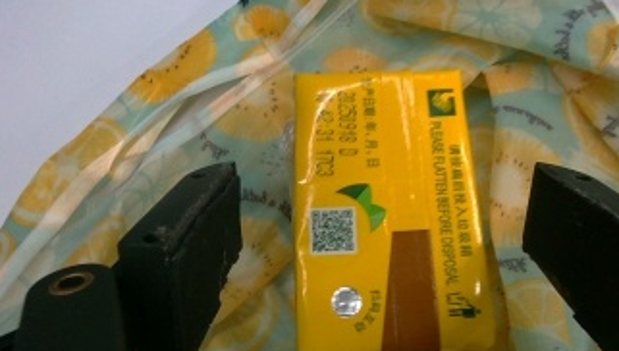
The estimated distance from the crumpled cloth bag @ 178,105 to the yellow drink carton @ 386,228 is 135 millimeters.
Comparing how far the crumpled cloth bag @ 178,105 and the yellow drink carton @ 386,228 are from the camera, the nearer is the yellow drink carton.
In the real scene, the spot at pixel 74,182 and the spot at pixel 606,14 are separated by 228 millimeters, point to point.
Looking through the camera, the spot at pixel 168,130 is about 189 millimeters away.
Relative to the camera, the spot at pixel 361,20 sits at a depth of 209 millimeters.
